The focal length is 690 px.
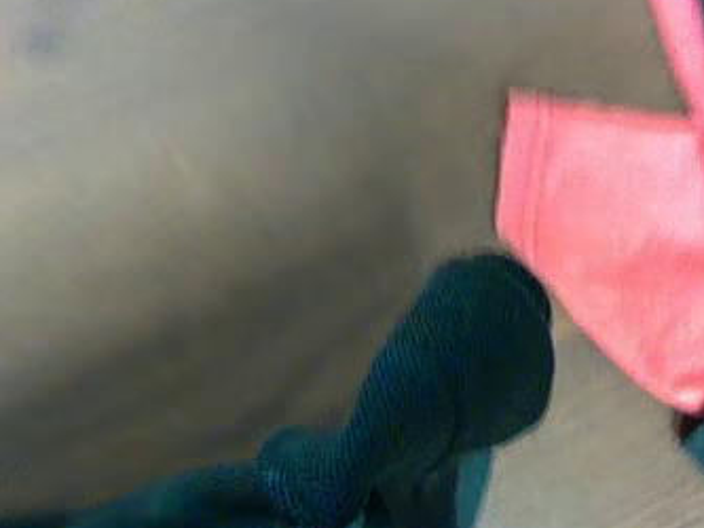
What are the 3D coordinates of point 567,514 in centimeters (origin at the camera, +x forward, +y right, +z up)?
(27.6, 8.7, -10.2)

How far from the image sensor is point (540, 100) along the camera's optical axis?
12.38 inches

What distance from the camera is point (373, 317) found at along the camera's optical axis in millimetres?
308

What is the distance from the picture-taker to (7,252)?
343 mm

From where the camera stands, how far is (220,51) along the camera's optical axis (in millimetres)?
355

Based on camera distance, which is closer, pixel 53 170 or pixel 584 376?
pixel 584 376

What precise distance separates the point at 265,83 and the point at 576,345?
0.194 m

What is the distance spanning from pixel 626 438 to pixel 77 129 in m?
0.301

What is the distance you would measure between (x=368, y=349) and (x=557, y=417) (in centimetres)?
8.4

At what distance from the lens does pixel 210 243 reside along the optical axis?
0.328 m

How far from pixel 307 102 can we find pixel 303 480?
0.275 m

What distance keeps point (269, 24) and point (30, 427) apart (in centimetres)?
23.2

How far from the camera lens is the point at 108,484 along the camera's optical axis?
30.5 centimetres

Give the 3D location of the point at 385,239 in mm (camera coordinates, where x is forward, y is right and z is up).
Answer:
(317, 15, 11)

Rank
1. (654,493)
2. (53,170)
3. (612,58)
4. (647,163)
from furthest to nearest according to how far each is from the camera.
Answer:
(53,170) > (612,58) > (647,163) > (654,493)

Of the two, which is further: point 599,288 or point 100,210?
point 100,210

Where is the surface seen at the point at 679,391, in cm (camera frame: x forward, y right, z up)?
(26.4, 12.6, -4.9)

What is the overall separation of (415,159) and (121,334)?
0.532 ft

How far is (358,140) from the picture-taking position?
13.04 inches

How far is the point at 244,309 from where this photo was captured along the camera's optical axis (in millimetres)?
317

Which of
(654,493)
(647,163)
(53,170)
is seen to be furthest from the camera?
(53,170)

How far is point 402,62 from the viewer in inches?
13.33

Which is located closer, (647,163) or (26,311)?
(647,163)
